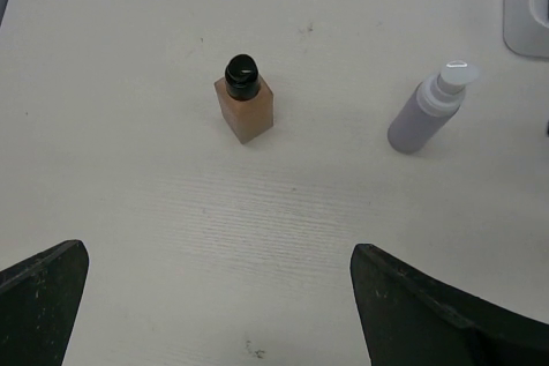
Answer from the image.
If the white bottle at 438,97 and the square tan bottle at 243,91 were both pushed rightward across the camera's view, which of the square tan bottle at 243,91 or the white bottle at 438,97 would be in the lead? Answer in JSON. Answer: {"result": "the white bottle"}
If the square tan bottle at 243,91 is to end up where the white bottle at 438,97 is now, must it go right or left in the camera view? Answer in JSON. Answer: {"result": "right"}
